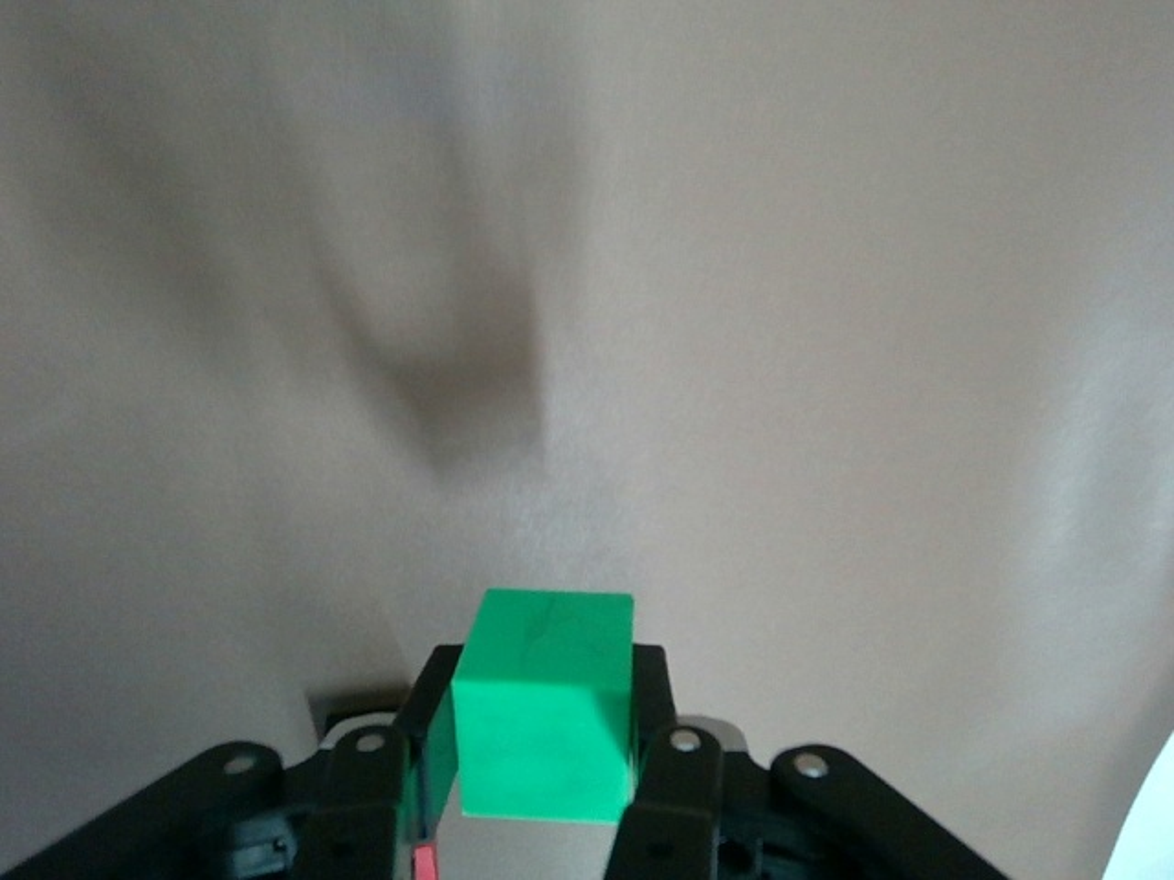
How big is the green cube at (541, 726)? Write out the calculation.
True size ≈ 4.4 cm
Edge pixels: (540, 817), (544, 592)
Apparent size = √((544 − 540)² + (817 − 592)²) = 225 px
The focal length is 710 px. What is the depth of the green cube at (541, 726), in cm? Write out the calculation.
Depth = focal length × true size ÷ apparent size = 710 × 4.4 ÷ 225 = 13.9 cm
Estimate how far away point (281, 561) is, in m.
0.23
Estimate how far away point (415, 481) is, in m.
0.23
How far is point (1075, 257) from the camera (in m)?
0.23
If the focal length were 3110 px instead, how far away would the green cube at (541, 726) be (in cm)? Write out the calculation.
Depth = focal length × true size ÷ apparent size = 3110 × 4.4 ÷ 225 = 60.8 cm
